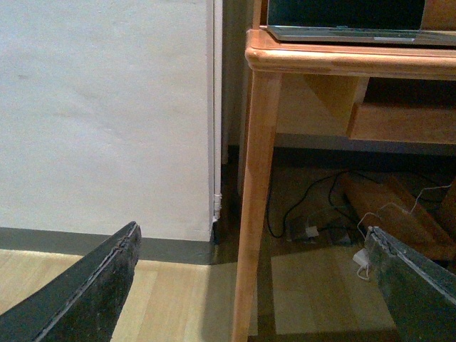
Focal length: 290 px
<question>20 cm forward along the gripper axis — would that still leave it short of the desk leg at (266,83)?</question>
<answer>yep</answer>
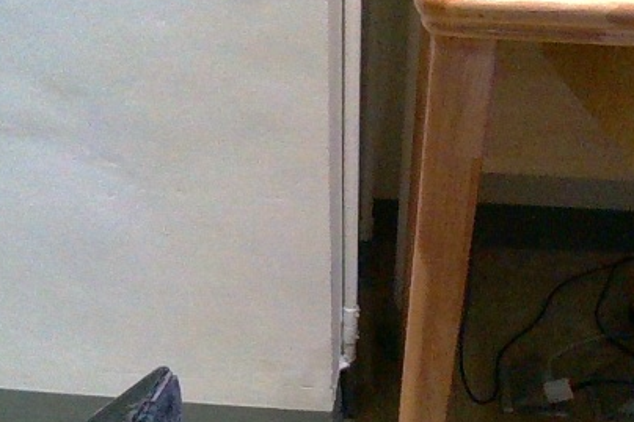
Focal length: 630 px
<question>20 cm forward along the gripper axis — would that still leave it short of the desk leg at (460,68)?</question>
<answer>yep</answer>
